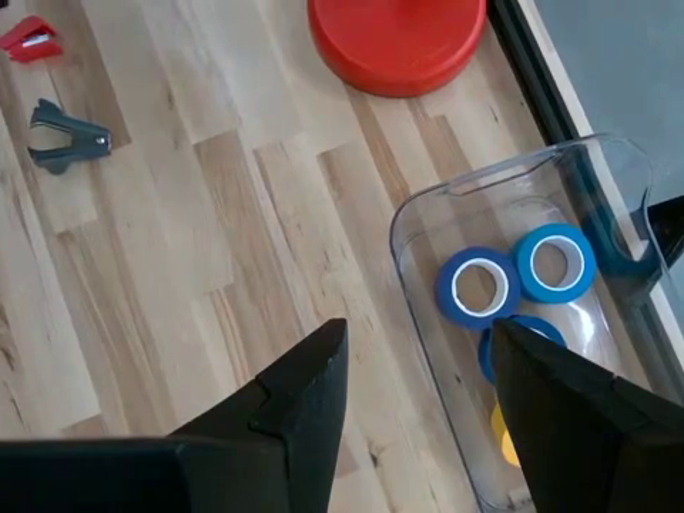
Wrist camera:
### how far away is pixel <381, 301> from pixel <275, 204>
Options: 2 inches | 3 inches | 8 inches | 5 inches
5 inches

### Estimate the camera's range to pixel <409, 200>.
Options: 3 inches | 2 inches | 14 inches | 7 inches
14 inches

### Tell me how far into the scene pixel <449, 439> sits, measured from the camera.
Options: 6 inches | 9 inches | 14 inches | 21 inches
14 inches

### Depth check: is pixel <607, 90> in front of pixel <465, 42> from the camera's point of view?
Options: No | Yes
No

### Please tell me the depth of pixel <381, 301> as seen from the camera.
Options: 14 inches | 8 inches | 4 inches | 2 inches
14 inches

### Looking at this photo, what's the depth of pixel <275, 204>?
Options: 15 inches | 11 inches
15 inches

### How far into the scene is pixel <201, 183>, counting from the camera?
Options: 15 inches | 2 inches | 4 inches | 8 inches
15 inches

